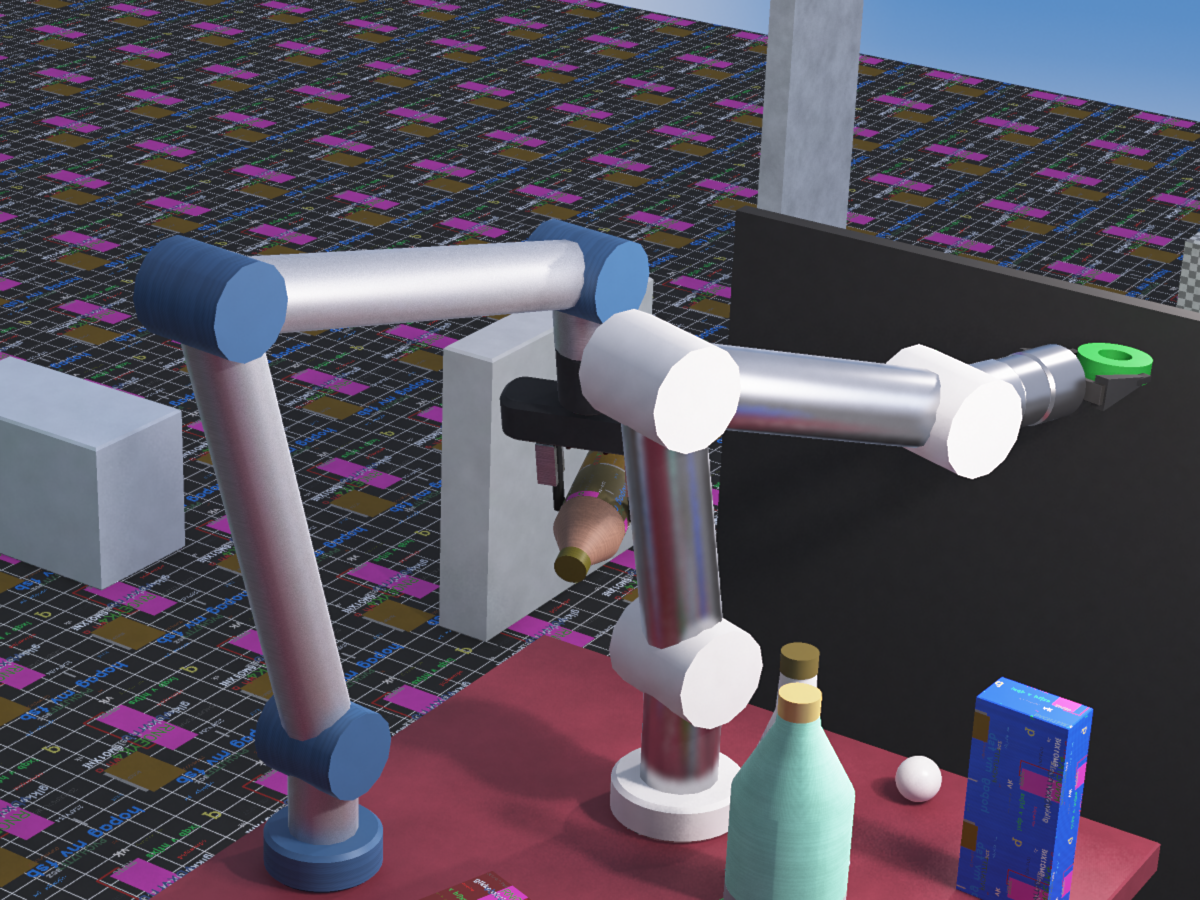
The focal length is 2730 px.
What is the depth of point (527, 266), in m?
2.18
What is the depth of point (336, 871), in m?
2.20
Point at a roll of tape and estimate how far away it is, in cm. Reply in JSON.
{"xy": [1112, 360], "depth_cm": 249.0}
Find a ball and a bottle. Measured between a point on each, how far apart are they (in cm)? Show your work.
Ball: at (918, 779), depth ≈ 235.1 cm
Bottle: at (591, 516), depth ≈ 238.9 cm
Difference in the image plane ≈ 36.2 cm
Depth difference = 238.9 - 235.1 = 3.8 cm
Distance = sqrt(difference in the image plane^2 + depth difference^2) = sqrt(36.2^2 + 3.8^2) = 36.4 cm
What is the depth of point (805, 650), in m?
2.13
